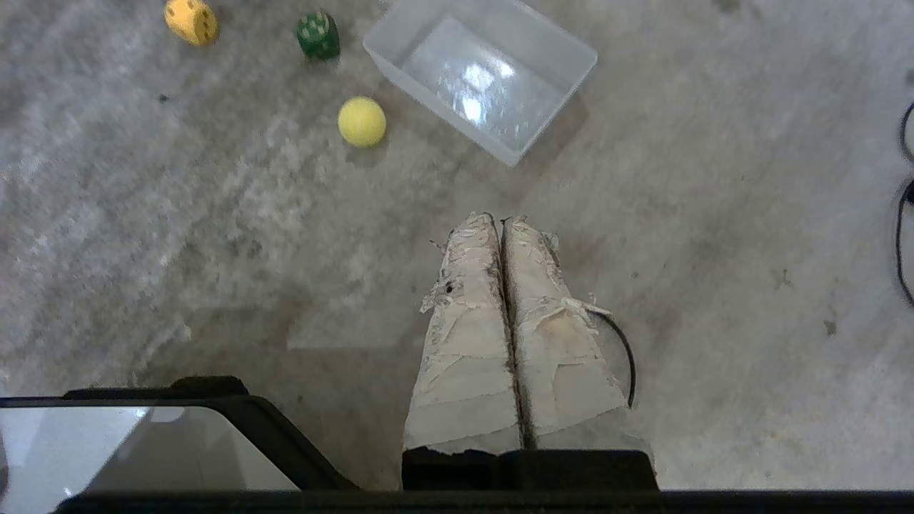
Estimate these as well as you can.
The estimated width of the fuzzy yellow-green tennis ball is 64 millimeters.
